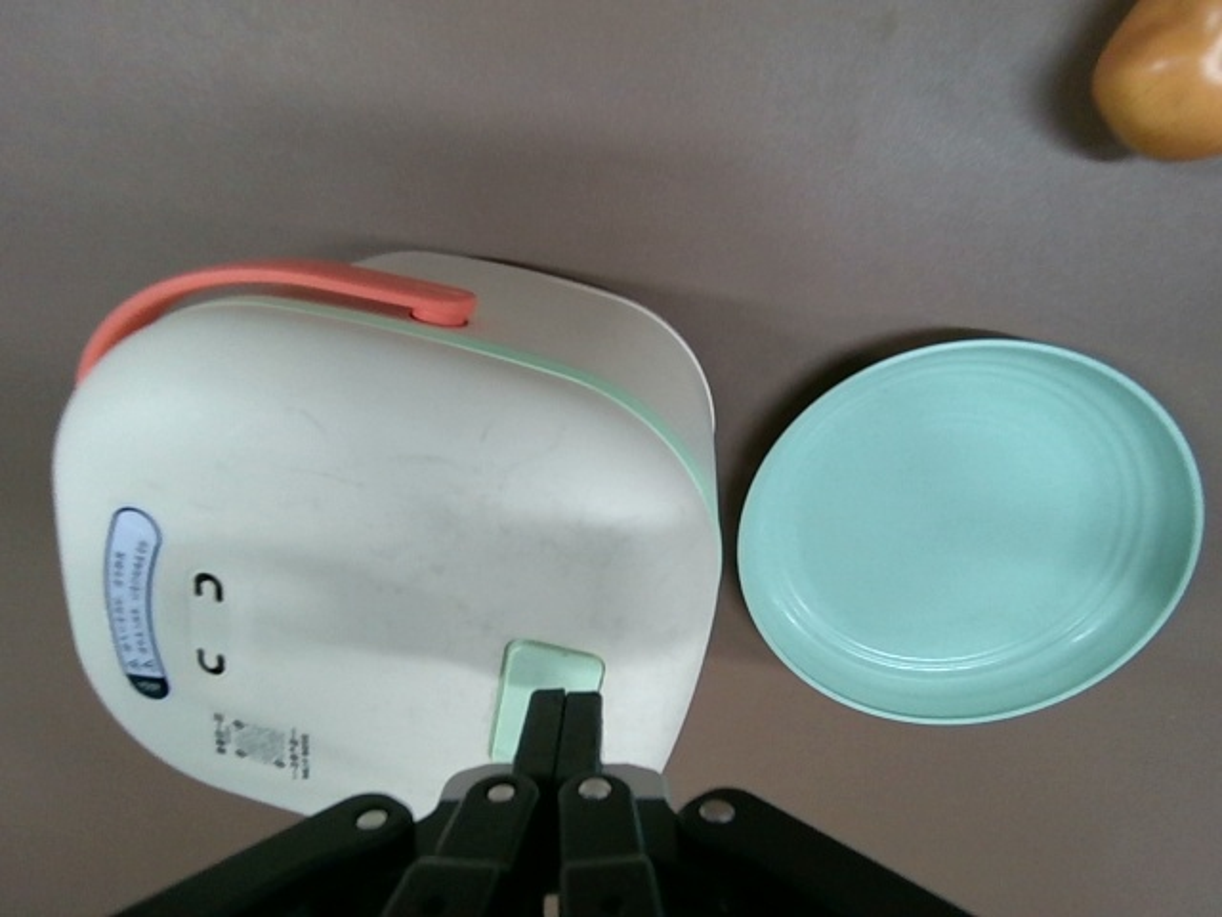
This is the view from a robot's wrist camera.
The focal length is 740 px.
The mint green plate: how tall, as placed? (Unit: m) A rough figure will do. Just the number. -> 0.02
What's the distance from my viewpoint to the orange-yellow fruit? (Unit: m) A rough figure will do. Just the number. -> 0.24
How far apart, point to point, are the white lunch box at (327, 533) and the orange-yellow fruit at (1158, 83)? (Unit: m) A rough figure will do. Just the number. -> 0.29
